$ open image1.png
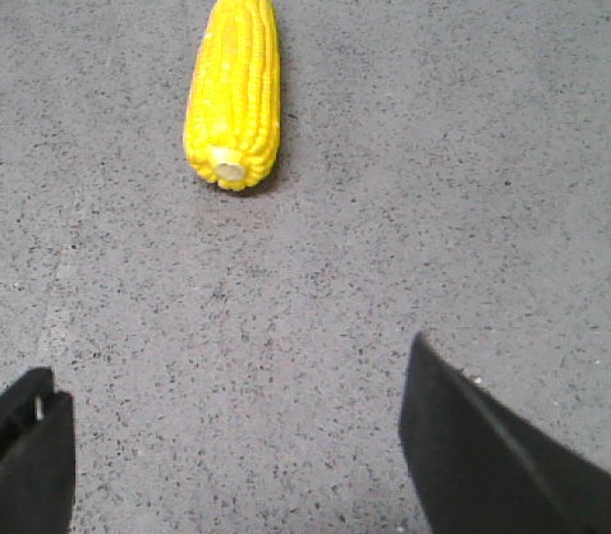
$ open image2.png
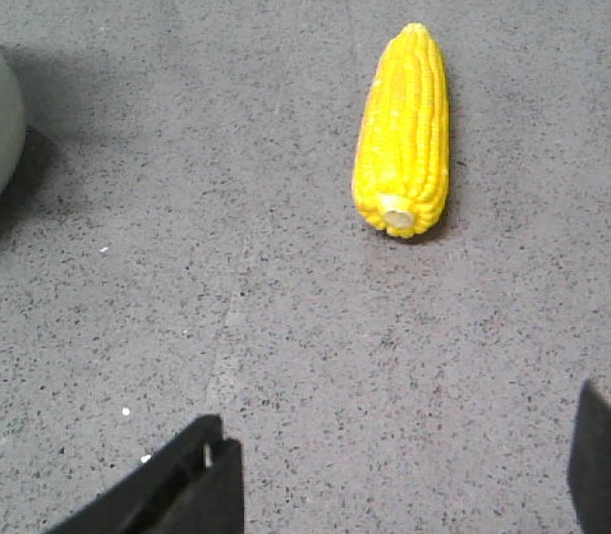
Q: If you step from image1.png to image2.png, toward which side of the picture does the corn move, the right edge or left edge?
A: right edge
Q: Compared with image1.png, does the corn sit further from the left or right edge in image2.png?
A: left
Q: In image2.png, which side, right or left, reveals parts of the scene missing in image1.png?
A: left
